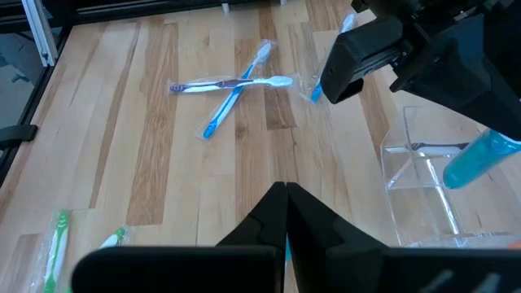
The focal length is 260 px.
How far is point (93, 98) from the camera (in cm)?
41.3
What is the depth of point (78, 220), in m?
0.319
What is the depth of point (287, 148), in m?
0.339
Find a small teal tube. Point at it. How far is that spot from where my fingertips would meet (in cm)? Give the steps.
Where the fingertips would meet: at (286, 192), depth ≈ 10.9 cm
Small teal tube: at (492, 146), depth ≈ 17.1 cm
Forward = object depth - fingertip depth = 17.1 - 10.9 = 6.2 cm
Right of the fingertips ≈ 14.1 cm
Down from the fingertips ≈ -1.9 cm
Total distance = sqrt(forward^2 + right^2 + down^2) = sqrt(6.2^2 + 14.1^2 + (-1.9)^2) = 15.5 cm
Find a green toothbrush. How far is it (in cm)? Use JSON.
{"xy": [59, 244], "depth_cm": 30.1}
